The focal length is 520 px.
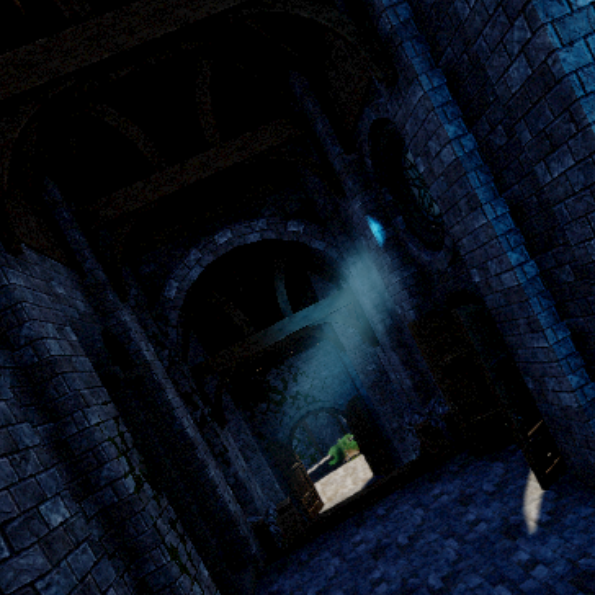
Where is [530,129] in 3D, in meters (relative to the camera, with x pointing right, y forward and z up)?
(1.90, 4.23, 1.32)

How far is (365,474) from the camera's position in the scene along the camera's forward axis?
2191cm

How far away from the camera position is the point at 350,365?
21.1m

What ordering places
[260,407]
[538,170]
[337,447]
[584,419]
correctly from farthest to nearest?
[337,447] > [260,407] > [584,419] > [538,170]

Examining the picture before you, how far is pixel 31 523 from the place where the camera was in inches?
127

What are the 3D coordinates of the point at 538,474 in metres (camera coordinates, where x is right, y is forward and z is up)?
(3.15, 6.28, -2.33)

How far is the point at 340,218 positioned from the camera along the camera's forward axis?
482 inches

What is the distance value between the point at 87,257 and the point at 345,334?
1084 cm

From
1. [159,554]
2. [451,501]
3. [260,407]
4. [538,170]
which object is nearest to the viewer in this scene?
[538,170]

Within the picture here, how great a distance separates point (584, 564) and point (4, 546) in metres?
4.82

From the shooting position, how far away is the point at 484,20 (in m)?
4.25

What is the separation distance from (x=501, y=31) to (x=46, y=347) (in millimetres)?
4712

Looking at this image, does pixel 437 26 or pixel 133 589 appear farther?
pixel 437 26

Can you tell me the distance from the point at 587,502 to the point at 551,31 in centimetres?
484

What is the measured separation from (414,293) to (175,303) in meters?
5.57

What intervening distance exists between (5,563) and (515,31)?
4880 millimetres

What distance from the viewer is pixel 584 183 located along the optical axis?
12.7 feet

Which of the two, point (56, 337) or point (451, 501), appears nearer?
point (56, 337)

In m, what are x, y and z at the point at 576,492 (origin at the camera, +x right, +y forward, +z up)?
(3.43, 5.83, -2.41)

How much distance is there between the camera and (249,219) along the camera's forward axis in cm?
1276

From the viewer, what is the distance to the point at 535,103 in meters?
4.05

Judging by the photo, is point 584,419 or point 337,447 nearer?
point 584,419

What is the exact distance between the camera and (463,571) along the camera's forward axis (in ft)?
18.0
